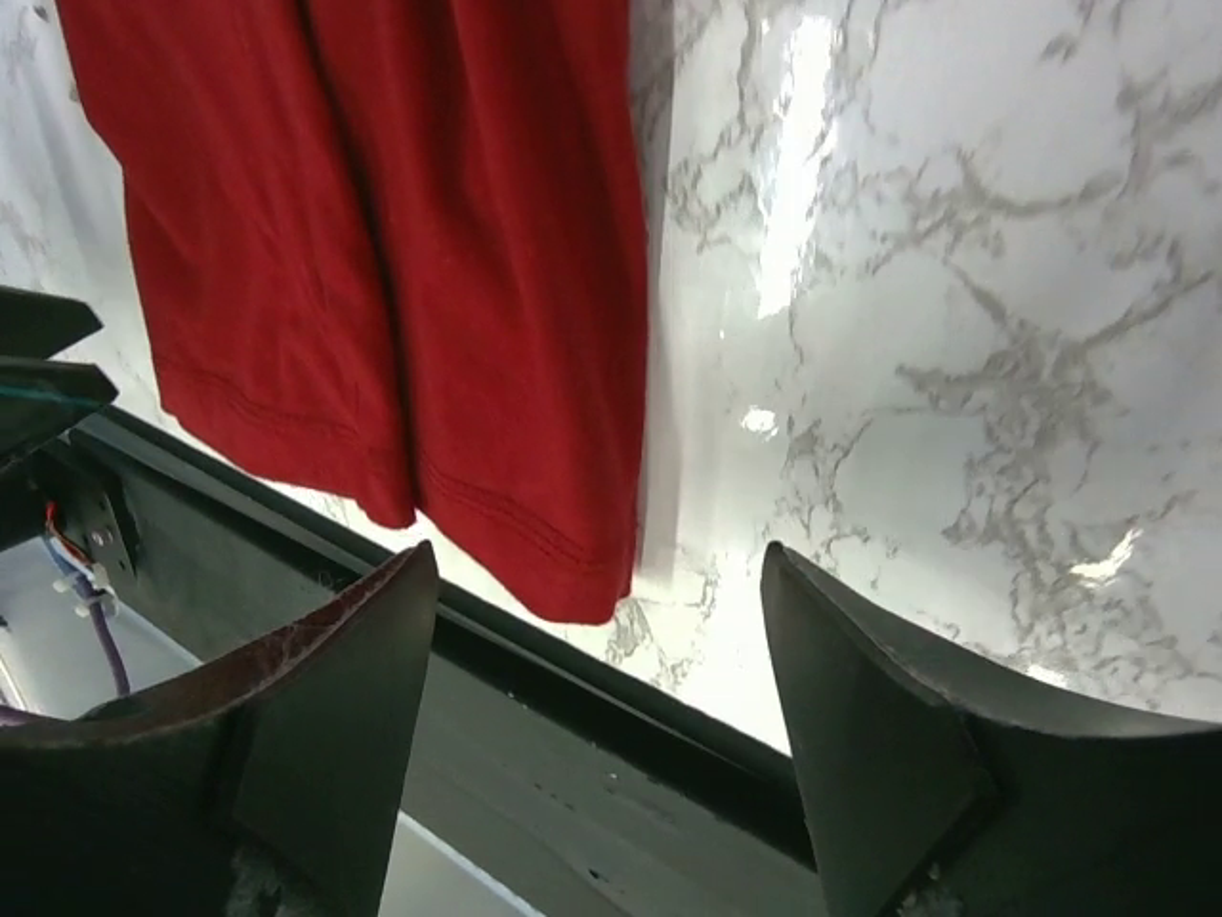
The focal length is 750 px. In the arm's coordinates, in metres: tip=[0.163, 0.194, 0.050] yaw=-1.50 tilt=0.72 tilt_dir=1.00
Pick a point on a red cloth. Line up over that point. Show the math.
Red cloth: at (388, 220)
Going straight down, the gripper lands at: (696, 484)
Offset right in the image ≈ -0.080 m
Offset up in the image ≈ 0.057 m
Image right, in the arm's axes = (cos(yaw), sin(yaw)) = (cos(-1.50), sin(-1.50)) = (0.071, -0.997)
Image up, in the arm's axes = (-sin(yaw), cos(yaw)) = (0.997, 0.071)
Move = offset right × image right + offset up × image up = -0.080 × (0.071, -0.997) + 0.057 × (0.997, 0.071) = (0.051, 0.084) m
New position = tip + move = (0.163, 0.194) + (0.051, 0.084) = (0.214, 0.278) m
Length of the move = √(0.051² + 0.084²) = 0.098 m
Lined up already (within 0.02 m)? 0.098 ≥ 0.02, so no
